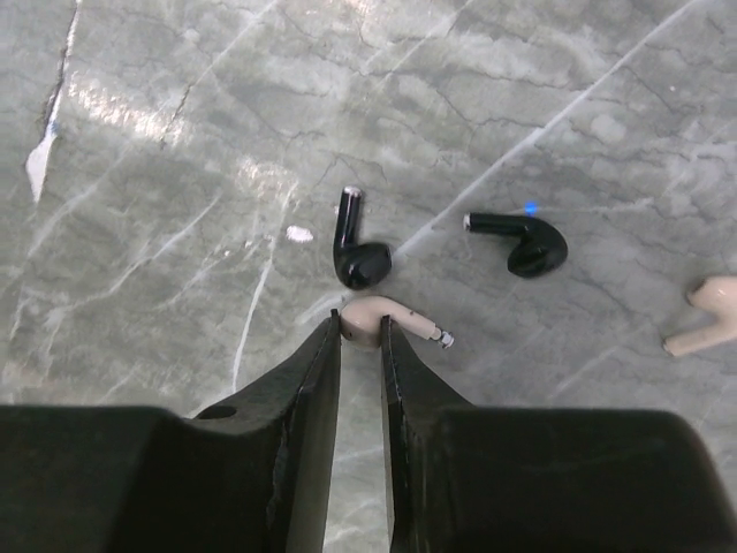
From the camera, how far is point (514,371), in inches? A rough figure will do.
Roughly 6 in
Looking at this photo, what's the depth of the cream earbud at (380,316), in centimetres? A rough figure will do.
Roughly 15 cm
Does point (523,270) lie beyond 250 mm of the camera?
No
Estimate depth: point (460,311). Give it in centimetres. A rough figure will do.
Roughly 15 cm
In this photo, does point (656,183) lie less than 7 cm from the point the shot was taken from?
No
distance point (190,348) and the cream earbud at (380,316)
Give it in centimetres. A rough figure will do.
Roughly 7 cm
